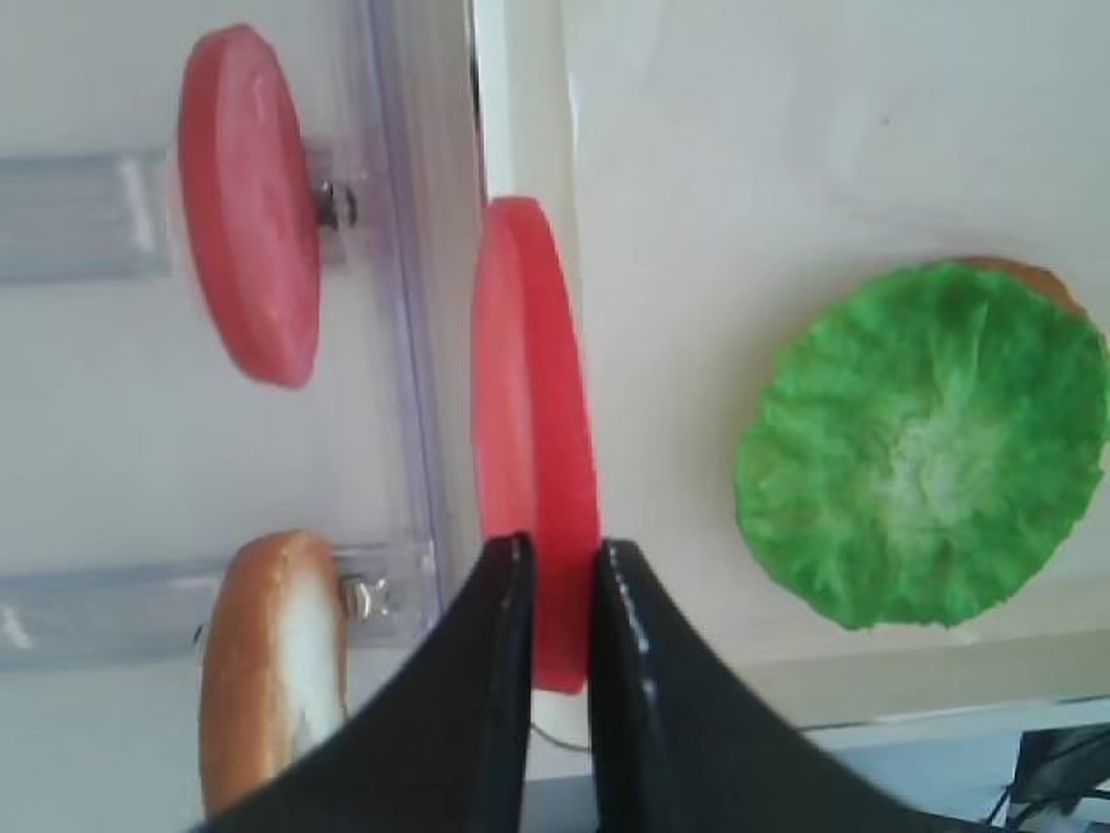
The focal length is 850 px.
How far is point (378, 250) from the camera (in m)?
0.244
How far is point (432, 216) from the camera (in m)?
0.243
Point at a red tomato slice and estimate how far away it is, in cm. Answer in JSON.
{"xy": [533, 452], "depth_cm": 10.6}
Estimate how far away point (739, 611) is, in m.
0.302
